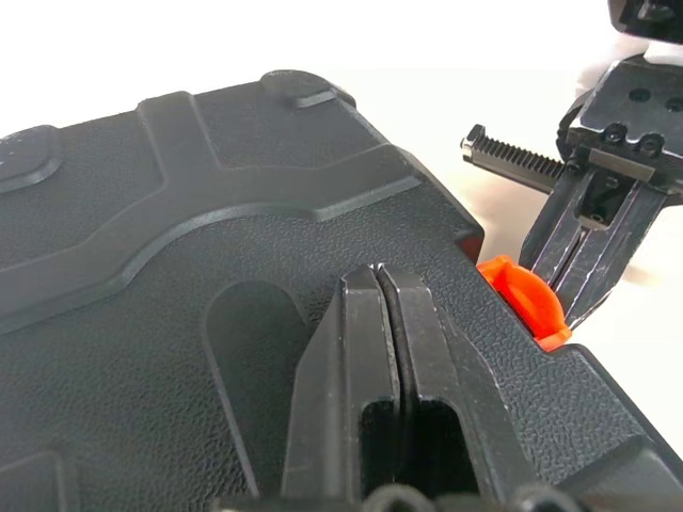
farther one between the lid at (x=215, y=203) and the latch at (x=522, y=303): The lid.
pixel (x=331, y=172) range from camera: 5.4 in.
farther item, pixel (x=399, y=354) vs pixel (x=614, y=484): Pixel (x=614, y=484).
